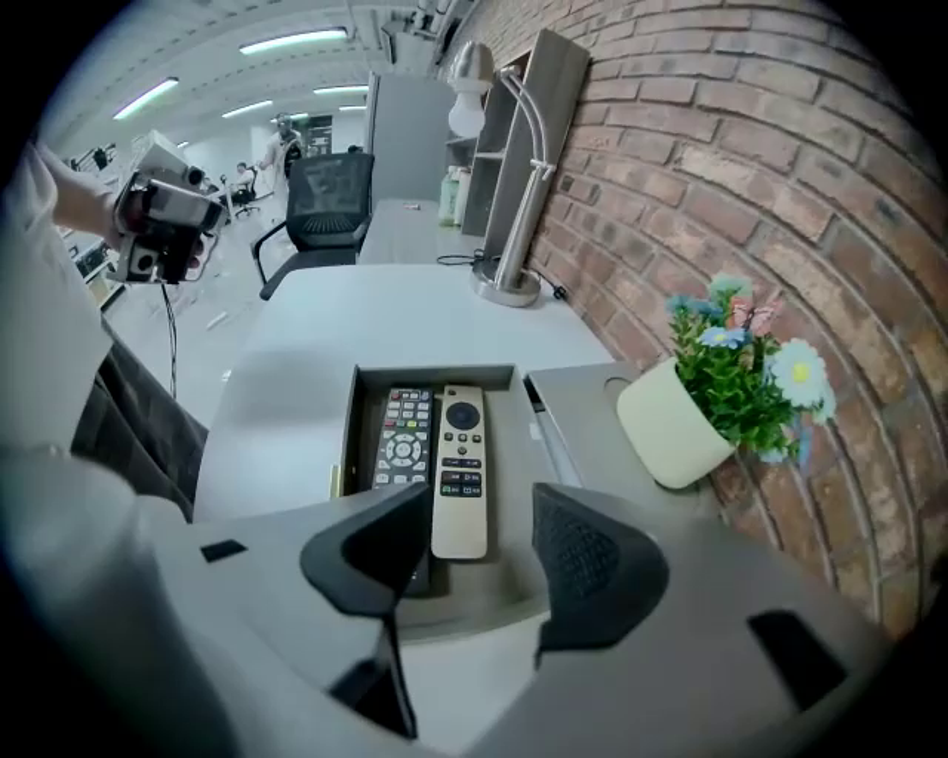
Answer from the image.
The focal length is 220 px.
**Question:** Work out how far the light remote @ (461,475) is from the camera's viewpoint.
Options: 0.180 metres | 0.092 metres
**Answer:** 0.180 metres

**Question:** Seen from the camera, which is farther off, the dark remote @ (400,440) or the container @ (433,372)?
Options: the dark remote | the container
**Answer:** the container

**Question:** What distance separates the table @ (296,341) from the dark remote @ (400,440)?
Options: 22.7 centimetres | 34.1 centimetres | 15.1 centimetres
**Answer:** 22.7 centimetres

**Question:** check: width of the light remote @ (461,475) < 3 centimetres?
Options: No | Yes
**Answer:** No

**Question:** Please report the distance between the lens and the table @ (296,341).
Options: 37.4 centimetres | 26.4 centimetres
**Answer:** 26.4 centimetres

